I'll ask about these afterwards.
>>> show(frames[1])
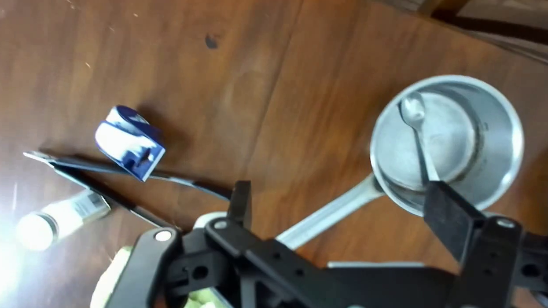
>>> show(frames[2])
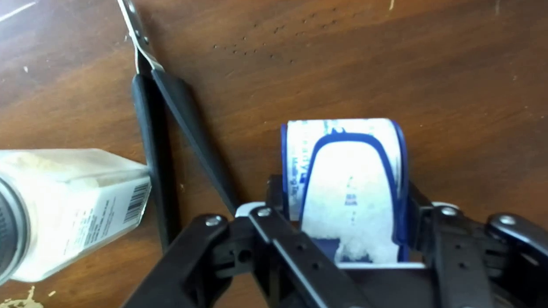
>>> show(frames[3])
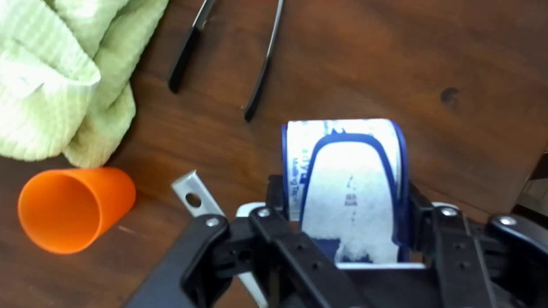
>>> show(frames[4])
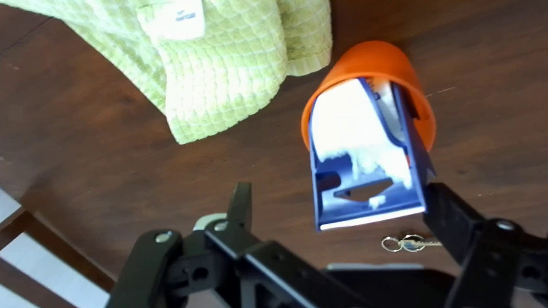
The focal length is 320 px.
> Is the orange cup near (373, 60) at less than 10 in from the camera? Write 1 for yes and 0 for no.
1
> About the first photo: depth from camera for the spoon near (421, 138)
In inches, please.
The spoon near (421, 138) sits about 16.2 in away.
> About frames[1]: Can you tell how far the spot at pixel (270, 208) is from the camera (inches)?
18.0 in from the camera.
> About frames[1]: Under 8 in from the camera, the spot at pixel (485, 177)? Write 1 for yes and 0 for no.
0
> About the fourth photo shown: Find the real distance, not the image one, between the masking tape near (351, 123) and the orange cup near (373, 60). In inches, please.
Best guess: 1.9 in.
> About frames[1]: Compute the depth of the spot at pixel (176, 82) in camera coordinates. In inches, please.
Looks like 17.4 in.
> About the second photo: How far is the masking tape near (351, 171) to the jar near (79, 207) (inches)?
Around 4.4 in.
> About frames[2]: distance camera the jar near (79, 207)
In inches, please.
5.1 in from the camera.
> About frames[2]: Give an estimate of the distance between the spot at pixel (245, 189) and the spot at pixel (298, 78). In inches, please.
It's about 2.9 in.
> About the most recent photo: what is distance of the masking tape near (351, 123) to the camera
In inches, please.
I'd say 6.6 in.
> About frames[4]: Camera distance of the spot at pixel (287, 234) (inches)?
I'd say 16.0 in.
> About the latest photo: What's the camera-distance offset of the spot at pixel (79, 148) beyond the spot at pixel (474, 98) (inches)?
My estimate is 6.3 in.
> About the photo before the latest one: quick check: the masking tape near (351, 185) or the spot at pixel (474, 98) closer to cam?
The masking tape near (351, 185).
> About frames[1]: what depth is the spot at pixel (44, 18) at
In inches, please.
Depth: 17.6 in.
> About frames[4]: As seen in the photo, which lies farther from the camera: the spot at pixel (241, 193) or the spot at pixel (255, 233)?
The spot at pixel (255, 233), it's more distant.
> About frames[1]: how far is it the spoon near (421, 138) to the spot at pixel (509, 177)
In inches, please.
About 4.0 in.
